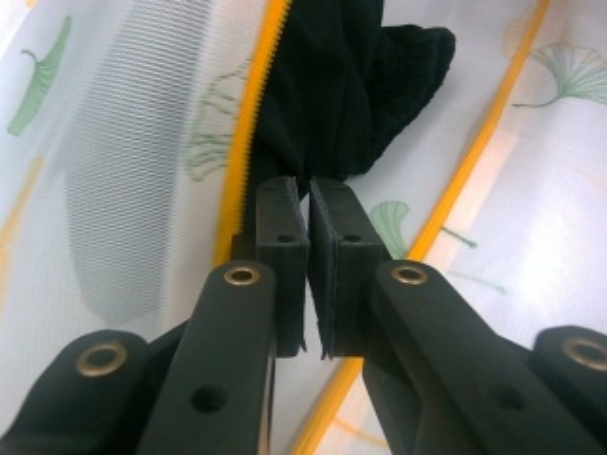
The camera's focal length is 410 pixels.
Query: Point (340, 145) — depth?
A: 0.095 metres
B: 0.162 metres
C: 0.276 metres
D: 0.469 metres
Result: B
Query: Checking: how far is point (340, 145) from point (355, 427)?
A: 0.101 metres
B: 0.409 metres
C: 0.203 metres
D: 0.824 metres
Result: A
Query: Which is nearer to the camera, would you say: point (518, 95) or point (355, 427)?
A: point (518, 95)
B: point (355, 427)
Result: B
Query: If you measured from the camera, how much farther would point (306, 150) be than point (289, 349)?
A: 0.033 metres
B: 0.118 metres
C: 0.062 metres
D: 0.224 metres
Result: C
Query: What depth does the camera see point (399, 294) at?
A: 0.281 metres
B: 0.140 metres
C: 0.069 metres
Result: C
Query: Between point (306, 150) and point (143, 143), what's the distance?
A: 0.067 metres
B: 0.101 metres
Result: A
Query: Say the depth of point (143, 143).
A: 0.179 metres
B: 0.095 metres
Result: B
Query: Estimate how far point (289, 349) lies from point (518, 95) in the physical scene.
A: 0.832 metres
B: 0.183 metres
C: 0.390 metres
Result: B
